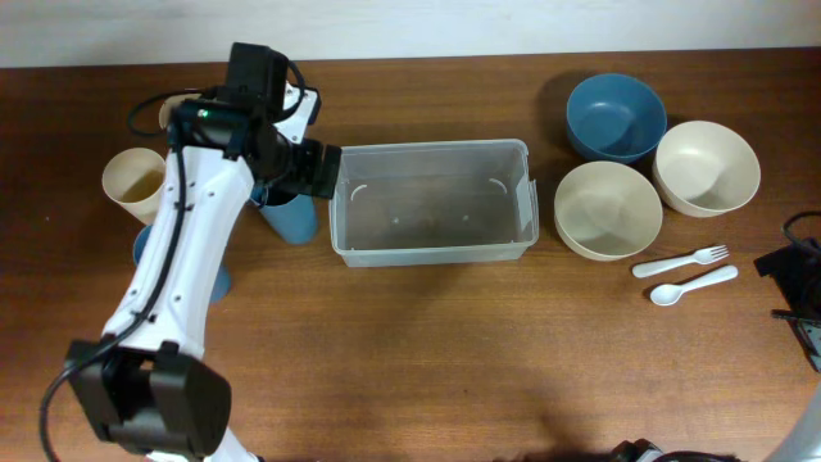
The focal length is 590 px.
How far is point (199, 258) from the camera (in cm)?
46.5
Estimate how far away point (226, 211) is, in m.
0.502
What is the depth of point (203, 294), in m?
0.475
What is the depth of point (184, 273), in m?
0.454
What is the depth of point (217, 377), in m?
0.474
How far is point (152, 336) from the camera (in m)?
0.430
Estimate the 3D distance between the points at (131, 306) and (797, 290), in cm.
66.5
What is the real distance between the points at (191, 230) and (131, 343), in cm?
9.7
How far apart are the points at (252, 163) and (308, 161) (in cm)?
16.3
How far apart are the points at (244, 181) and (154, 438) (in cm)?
22.1
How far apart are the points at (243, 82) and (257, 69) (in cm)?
1.9
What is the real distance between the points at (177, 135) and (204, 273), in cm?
12.7
